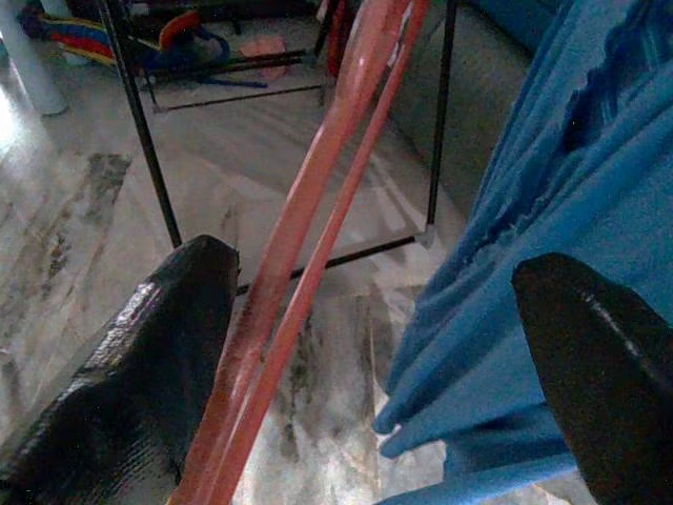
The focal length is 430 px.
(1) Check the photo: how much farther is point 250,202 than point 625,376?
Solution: It's 0.986 m farther away.
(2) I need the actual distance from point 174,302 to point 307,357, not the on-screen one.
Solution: ~0.807 m
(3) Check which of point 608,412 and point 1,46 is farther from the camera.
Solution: That's point 1,46.
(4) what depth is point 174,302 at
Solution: It's roughly 0.069 m from the lens.
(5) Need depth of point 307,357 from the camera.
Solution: Its depth is about 0.848 m.
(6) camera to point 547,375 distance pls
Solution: Point 547,375 sits about 0.087 m away.
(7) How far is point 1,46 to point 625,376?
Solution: Just about 1.611 m.
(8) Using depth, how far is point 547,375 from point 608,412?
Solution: Around 0.019 m, point to point.
